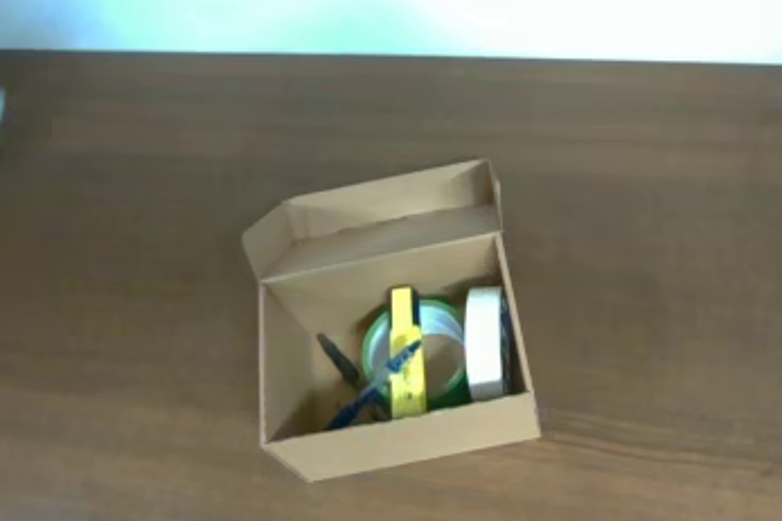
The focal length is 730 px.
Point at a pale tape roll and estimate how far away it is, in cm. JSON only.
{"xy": [487, 312], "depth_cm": 54.3}
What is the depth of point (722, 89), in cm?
73.0
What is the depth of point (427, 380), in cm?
57.0
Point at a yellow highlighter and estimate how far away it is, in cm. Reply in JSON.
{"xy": [406, 384], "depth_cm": 55.4}
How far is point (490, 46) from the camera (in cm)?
78.1
